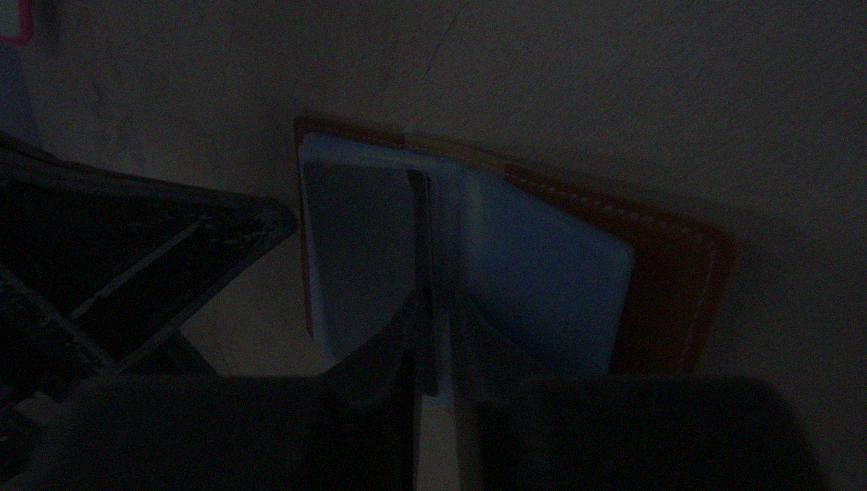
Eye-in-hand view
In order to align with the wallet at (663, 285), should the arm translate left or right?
Right, no doubt.
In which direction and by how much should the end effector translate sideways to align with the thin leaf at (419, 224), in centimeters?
It's 0.5 cm to the left.
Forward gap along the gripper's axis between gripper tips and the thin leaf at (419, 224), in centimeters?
1.3 cm ahead.
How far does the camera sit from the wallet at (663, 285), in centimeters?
Somewhere near 10.7 cm.
